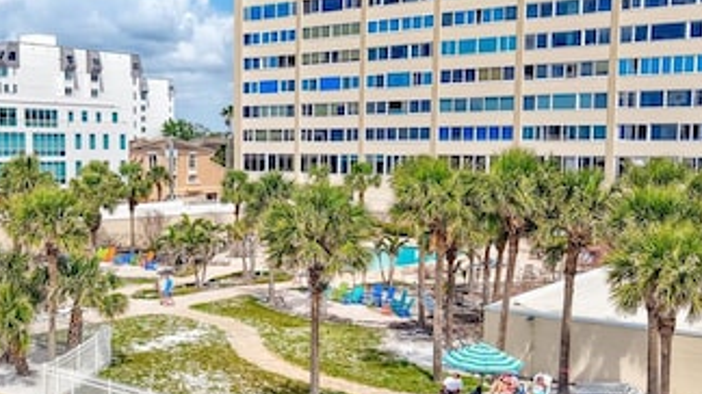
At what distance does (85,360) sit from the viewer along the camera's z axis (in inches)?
1114

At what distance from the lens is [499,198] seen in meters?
30.4

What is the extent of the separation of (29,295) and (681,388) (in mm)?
21330

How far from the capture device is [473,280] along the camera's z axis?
49580 millimetres

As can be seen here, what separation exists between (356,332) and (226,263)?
23.4 metres

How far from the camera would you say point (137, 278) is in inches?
2039

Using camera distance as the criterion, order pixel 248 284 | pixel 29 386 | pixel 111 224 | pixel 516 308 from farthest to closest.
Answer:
pixel 111 224 > pixel 248 284 > pixel 516 308 > pixel 29 386

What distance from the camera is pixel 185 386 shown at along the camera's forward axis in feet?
93.2

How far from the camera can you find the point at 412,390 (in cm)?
2928

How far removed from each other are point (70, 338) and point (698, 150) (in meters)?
57.3

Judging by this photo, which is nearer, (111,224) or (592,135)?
(111,224)

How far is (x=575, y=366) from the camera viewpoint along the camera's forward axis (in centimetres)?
3118

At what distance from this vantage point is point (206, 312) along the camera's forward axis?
136 ft

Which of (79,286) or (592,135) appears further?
(592,135)

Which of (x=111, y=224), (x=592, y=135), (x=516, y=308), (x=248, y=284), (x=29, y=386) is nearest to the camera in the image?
(x=29, y=386)

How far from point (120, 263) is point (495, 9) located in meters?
42.5

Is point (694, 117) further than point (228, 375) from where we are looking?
Yes

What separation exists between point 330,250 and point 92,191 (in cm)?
3096

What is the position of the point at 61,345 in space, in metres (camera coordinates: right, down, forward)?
(-11.13, 5.72, 32.53)

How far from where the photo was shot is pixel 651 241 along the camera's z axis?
71.6 feet

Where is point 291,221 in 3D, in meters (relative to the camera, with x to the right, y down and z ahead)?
(-1.62, 0.68, 23.49)

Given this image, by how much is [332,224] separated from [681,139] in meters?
56.8

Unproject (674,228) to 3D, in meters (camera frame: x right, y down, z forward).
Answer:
(8.06, 0.82, 23.21)
